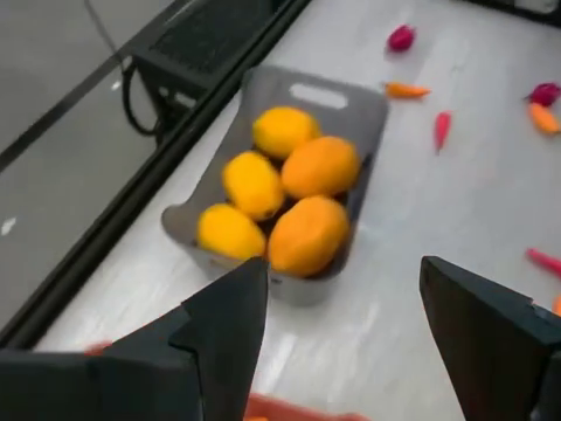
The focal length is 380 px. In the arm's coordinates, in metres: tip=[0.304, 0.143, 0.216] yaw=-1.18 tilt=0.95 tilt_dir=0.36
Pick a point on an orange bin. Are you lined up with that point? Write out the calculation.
Orange bin: pixel (263, 405)
Going straight down, the gripper lands at: (314, 398)
Offset right in the picture ≈ -0.036 m
Offset up in the picture ≈ -0.010 m
Picture right, in the arm's axes = (cos(yaw), sin(yaw)) = (cos(-1.18), sin(-1.18)) = (0.381, -0.925)
Picture up, in the arm's axes = (-sin(yaw), cos(yaw)) = (0.925, 0.381)
Move = offset right × picture right + offset up × picture up = -0.036 × (0.381, -0.925) + (-0.010) × (0.925, 0.381) = (-0.023, 0.029) m
New position = tip + move = (0.304, 0.143) + (-0.023, 0.029) = (0.281, 0.172) m
Length of the move = √((-0.023)² + 0.029²) = 0.037 m
Lined up (within 0.02 m)? 0.037 ≥ 0.02, so no
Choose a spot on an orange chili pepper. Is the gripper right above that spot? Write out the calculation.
Orange chili pepper: pixel (546, 122)
Going straight down, the gripper lands at: (314, 398)
Offset right in the picture ≈ 0.266 m
Offset up in the picture ≈ 0.285 m
Picture right, in the arm's axes = (cos(yaw), sin(yaw)) = (cos(-1.18), sin(-1.18)) = (0.381, -0.925)
Picture up, in the arm's axes = (-sin(yaw), cos(yaw)) = (0.925, 0.381)
Move = offset right × picture right + offset up × picture up = 0.266 × (0.381, -0.925) + 0.285 × (0.925, 0.381) = (0.365, -0.137) m
New position = tip + move = (0.304, 0.143) + (0.365, -0.137) = (0.669, 0.006) m
Length of the move = √(0.365² + (-0.137)²) = 0.390 m
Lined up (within 0.02 m)? 0.390 ≥ 0.02, so no
